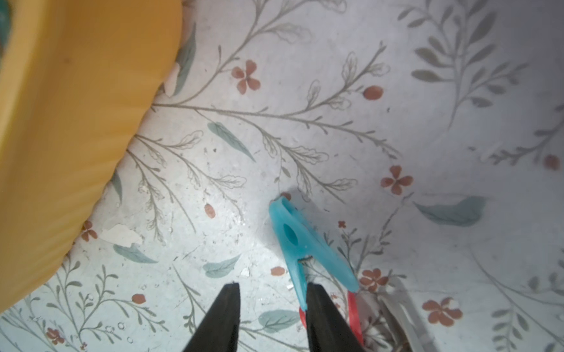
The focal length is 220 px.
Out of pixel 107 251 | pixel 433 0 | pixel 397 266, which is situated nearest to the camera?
pixel 433 0

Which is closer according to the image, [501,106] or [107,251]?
[501,106]

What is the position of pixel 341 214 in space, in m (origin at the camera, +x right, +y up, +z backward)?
(0.030, -0.018, -0.111)

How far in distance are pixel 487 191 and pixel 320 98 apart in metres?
0.08

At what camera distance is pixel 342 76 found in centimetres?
9.8

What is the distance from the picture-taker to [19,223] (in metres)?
0.07

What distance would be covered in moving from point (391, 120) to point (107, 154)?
13.3cm

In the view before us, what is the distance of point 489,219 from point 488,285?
0.03 m

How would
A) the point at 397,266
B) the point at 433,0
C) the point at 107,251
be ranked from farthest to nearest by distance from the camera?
the point at 107,251 → the point at 397,266 → the point at 433,0

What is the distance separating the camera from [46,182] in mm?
74

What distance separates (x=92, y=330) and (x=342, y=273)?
0.19 metres

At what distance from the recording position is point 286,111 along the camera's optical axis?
10.4 centimetres

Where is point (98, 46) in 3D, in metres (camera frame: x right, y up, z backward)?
(-0.052, 0.034, -0.059)

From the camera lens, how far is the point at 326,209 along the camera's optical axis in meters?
0.11

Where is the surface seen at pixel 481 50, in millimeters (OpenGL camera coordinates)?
(79, 46, -89)

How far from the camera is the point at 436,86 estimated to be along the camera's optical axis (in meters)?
0.09

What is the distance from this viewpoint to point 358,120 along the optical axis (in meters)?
0.10

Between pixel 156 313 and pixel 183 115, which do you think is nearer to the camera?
pixel 183 115

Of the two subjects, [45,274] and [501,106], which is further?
[45,274]

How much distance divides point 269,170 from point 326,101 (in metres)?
0.04

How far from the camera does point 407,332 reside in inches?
4.14

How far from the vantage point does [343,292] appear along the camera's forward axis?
11.9cm

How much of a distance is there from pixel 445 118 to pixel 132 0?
122 millimetres
